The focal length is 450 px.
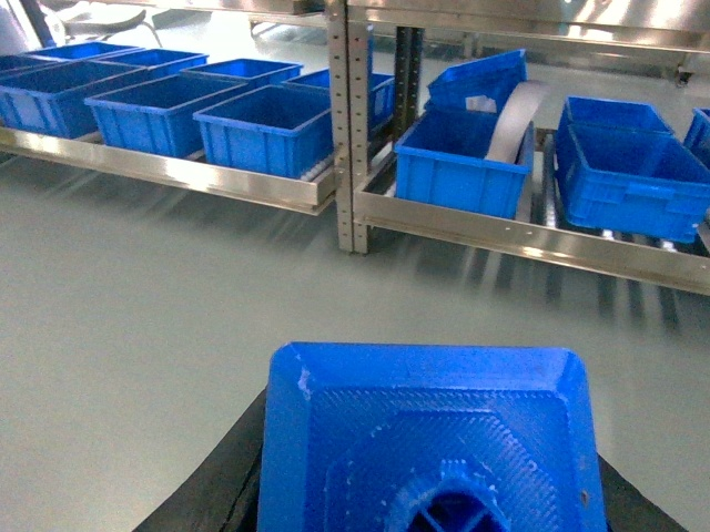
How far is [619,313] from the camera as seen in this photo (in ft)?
4.749

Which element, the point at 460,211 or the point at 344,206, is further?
the point at 344,206

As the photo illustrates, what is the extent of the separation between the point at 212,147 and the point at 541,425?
4.909 ft

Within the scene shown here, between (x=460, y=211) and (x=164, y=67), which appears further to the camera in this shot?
(x=164, y=67)

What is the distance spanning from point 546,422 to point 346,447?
0.090 ft

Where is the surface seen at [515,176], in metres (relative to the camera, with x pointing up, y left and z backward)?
(0.256, -0.370, -1.118)

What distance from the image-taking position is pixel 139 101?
1659mm

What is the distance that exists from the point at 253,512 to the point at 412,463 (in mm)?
24

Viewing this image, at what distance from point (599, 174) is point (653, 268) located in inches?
10.91

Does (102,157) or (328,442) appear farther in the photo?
(102,157)

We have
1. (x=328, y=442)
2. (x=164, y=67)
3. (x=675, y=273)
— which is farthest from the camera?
(x=164, y=67)

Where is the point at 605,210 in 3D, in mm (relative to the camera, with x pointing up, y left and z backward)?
(183, -629, -1181)

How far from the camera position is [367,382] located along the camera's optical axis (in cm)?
6.3

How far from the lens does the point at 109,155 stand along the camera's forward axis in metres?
1.520

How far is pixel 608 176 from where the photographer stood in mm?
1120

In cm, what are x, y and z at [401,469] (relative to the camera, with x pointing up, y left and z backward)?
(-2.6, -0.5, -6.1)

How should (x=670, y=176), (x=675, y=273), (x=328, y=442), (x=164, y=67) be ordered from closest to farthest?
(x=328, y=442)
(x=675, y=273)
(x=670, y=176)
(x=164, y=67)

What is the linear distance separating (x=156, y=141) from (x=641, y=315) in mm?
1675

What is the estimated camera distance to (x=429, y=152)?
3.771 feet

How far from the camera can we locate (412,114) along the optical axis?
1899mm

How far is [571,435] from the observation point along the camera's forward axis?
61mm

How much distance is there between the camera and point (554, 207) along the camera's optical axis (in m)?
1.333
